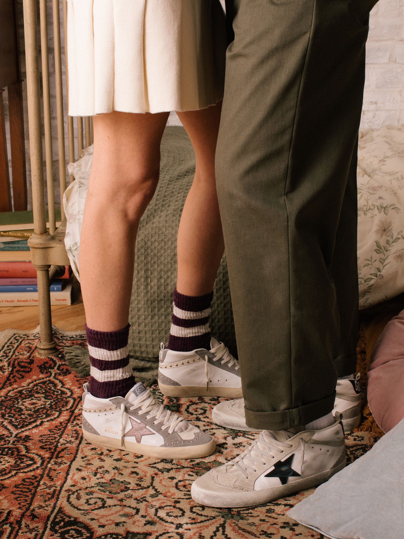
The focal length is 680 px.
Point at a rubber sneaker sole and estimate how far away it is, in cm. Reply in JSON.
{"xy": [261, 494], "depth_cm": 115.0}
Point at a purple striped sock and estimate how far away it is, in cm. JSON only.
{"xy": [109, 363], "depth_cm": 129.0}
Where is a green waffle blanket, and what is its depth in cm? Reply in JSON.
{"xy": [150, 260], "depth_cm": 168.3}
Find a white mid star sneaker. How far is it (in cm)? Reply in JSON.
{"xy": [273, 468], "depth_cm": 116.5}
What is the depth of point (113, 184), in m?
1.219
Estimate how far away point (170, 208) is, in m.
1.727
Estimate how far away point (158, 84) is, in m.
1.138
